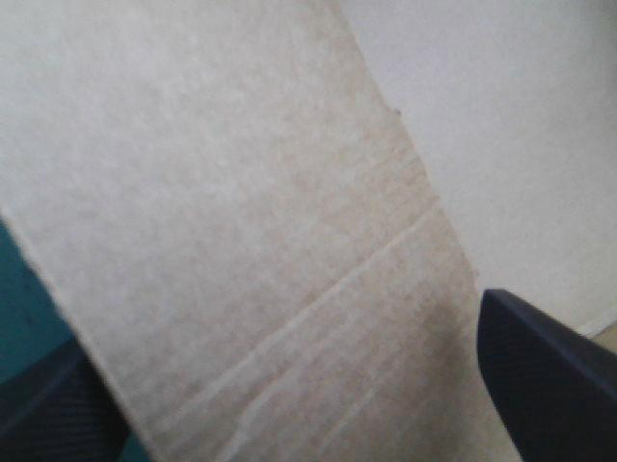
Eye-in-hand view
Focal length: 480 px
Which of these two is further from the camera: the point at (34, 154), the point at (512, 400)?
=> the point at (512, 400)
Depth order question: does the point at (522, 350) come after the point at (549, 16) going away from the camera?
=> no
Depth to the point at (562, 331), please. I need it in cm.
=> 9.4 centimetres
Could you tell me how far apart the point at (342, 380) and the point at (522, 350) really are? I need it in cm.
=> 3.7 centimetres
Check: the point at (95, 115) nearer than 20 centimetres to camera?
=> yes
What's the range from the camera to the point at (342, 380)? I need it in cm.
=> 10.4 centimetres
